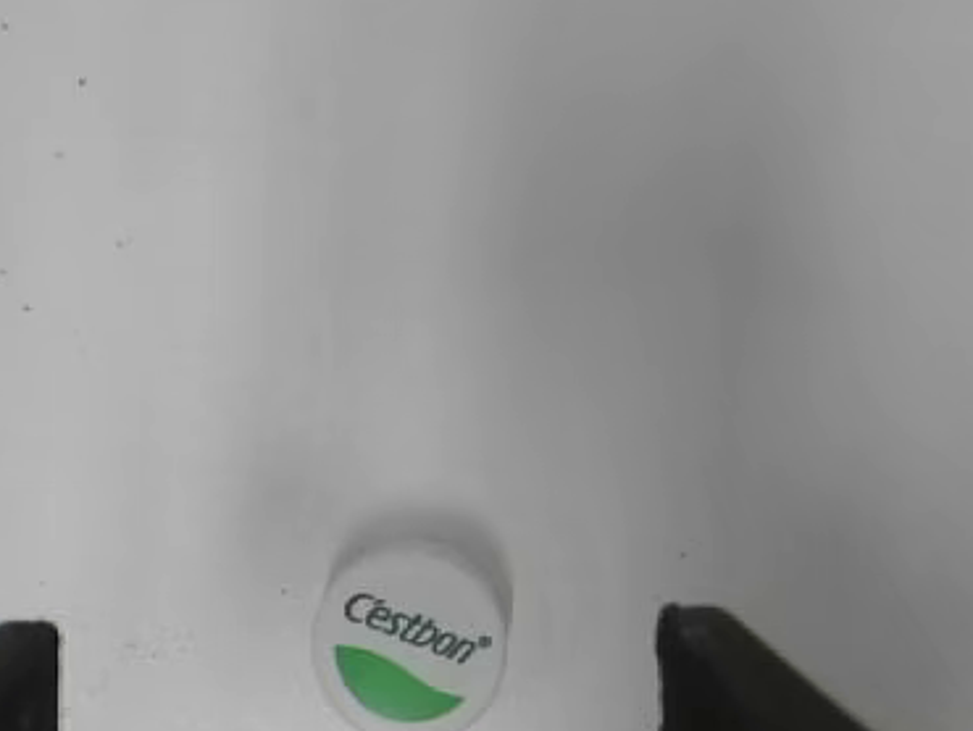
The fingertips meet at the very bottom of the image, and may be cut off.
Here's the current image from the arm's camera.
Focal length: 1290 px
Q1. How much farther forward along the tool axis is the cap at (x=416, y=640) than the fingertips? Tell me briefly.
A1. I'd say 6.4 centimetres.

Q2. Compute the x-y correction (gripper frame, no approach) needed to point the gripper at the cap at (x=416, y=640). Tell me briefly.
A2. The gripper should go 1.0 centimetres right and 3.3 centimetres down.

